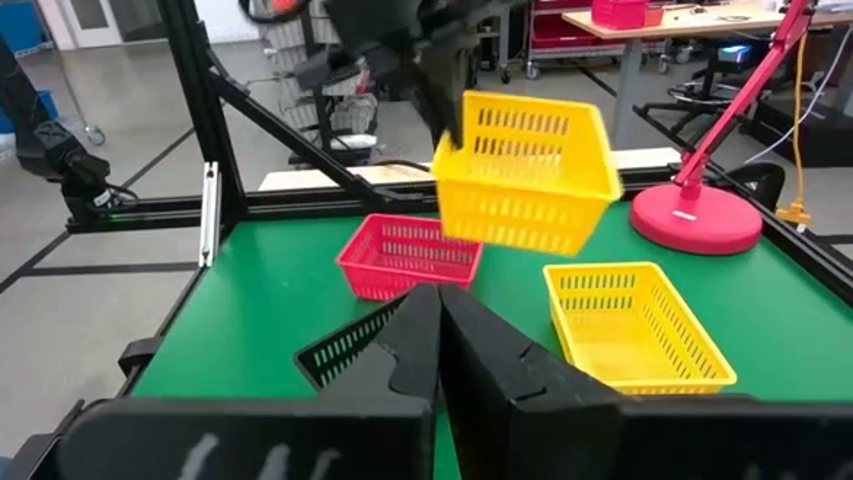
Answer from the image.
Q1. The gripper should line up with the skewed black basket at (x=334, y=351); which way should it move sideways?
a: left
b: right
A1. a: left

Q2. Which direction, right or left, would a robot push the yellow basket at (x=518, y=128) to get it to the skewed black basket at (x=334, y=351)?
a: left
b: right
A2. a: left

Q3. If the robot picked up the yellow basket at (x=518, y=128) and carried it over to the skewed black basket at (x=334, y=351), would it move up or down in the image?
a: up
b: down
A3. b: down

